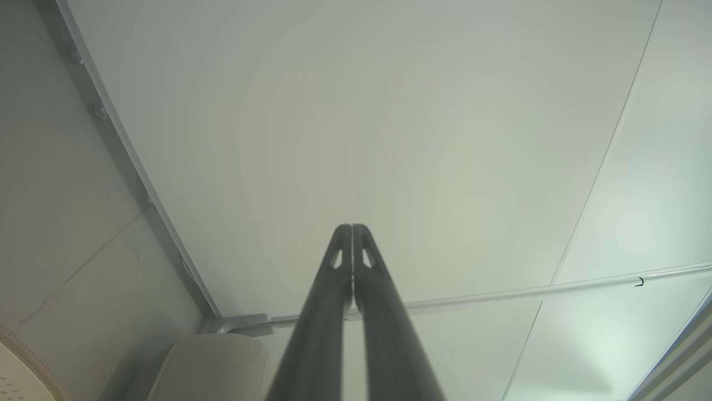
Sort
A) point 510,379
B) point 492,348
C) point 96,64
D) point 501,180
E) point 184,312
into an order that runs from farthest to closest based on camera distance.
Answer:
point 510,379
point 492,348
point 184,312
point 501,180
point 96,64

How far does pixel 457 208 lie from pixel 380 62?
428 mm

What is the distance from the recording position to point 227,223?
731 mm

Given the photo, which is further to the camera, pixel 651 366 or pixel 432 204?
pixel 651 366

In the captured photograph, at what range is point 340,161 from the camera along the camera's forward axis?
0.66m

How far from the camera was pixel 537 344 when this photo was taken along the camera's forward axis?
1.12 m

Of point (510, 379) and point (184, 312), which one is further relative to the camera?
point (510, 379)

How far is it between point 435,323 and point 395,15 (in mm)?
974

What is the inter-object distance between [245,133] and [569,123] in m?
0.77

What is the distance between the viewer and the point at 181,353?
59.3 cm

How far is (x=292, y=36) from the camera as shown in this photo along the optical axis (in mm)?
512

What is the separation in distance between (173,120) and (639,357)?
7.058 feet

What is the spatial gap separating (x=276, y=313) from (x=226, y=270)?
9.91 inches

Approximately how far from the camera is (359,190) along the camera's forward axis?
70.7 centimetres

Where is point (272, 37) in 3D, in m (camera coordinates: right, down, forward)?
(-0.165, -0.339, 0.510)

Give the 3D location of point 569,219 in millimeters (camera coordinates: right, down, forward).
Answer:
(629, 16, 791)

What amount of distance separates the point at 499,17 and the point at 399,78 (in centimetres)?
22.4

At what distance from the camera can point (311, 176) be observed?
677mm

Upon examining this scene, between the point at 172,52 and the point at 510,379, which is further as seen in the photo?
the point at 510,379

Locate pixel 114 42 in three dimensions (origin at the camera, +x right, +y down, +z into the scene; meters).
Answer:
(-0.470, -0.331, 0.489)

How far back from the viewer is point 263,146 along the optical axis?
625mm

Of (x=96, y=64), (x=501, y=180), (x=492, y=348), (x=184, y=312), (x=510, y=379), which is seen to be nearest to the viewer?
(x=96, y=64)

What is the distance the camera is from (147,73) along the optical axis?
1.718 feet
